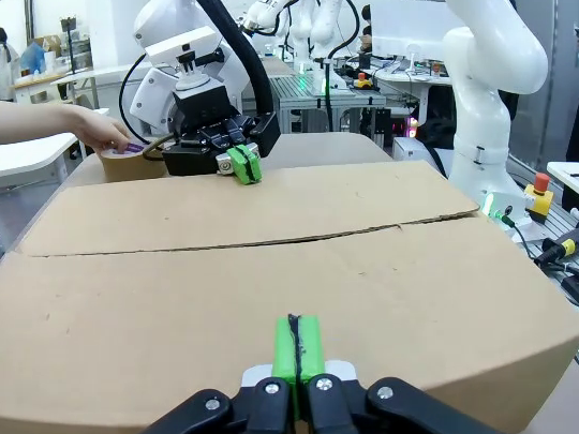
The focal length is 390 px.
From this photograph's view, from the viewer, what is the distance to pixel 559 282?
0.574 meters

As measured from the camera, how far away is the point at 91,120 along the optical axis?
1.852 feet

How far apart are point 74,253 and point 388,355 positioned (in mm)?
194

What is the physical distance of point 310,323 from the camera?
0.142m

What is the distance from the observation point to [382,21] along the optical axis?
2.077 m

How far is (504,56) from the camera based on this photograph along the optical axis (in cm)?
53.0

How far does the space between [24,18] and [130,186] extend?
5.280 metres

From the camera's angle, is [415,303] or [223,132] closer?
[415,303]

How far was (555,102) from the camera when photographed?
2793mm

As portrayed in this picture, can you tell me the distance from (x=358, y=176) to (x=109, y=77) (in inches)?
134.31

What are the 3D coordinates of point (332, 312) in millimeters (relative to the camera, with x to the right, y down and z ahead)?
(20, 44, 175)

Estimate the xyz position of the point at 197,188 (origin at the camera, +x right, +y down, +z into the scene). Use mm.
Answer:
(-77, -25, 318)

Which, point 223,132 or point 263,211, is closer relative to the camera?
point 263,211

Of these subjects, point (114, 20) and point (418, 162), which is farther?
point (114, 20)

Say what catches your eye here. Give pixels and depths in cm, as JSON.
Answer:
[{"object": "small brown box", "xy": [128, 163], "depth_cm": 58.4}]

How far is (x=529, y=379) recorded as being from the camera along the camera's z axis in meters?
0.158

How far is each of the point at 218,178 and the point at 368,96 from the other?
6.317ft

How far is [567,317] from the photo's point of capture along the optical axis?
0.164 meters
